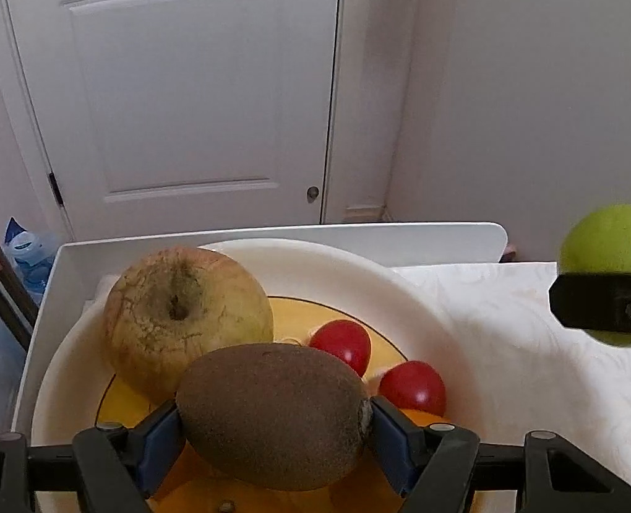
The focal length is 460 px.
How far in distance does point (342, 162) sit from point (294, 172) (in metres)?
0.135

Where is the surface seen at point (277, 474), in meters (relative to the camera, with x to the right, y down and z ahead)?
(-0.010, 0.060, 0.117)

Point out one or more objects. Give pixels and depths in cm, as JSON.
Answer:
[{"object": "bowl", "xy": [413, 294], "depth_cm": 22.7}, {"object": "worktop", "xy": [592, 431], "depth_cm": 20.9}, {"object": "wrinkled apple", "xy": [187, 315], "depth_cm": 16.3}, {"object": "kiwi", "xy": [274, 416], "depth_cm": 11.9}]

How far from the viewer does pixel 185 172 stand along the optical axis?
1.191m

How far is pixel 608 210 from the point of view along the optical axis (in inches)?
5.62

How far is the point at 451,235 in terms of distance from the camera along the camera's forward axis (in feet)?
0.889

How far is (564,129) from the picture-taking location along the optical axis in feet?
1.881

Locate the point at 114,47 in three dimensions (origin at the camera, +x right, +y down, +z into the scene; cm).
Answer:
(-44.6, -49.4, 91.3)

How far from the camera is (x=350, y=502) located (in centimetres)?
13.7

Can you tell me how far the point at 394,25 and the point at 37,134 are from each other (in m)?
0.927

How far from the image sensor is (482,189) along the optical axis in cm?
82.9

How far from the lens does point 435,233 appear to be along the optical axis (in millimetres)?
269

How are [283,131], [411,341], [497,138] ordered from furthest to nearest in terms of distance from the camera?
[283,131], [497,138], [411,341]

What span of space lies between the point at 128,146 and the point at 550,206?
38.34 inches

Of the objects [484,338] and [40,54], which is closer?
[484,338]

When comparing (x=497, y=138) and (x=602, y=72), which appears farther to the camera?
(x=497, y=138)

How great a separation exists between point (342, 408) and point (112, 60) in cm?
106.5

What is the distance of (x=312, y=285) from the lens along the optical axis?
24.6 cm
